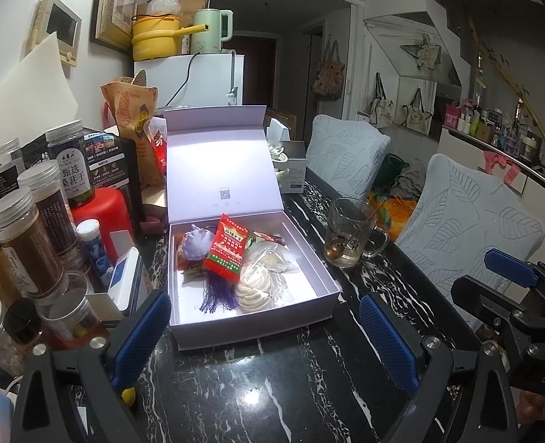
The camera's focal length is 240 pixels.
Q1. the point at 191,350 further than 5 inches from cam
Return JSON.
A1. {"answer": true}

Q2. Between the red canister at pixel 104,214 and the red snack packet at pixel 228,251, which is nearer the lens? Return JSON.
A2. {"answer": "red canister"}

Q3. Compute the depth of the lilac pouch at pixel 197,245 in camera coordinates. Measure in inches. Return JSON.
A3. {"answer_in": 13.7}

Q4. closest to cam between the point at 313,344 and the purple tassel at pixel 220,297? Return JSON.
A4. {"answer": "point at 313,344"}

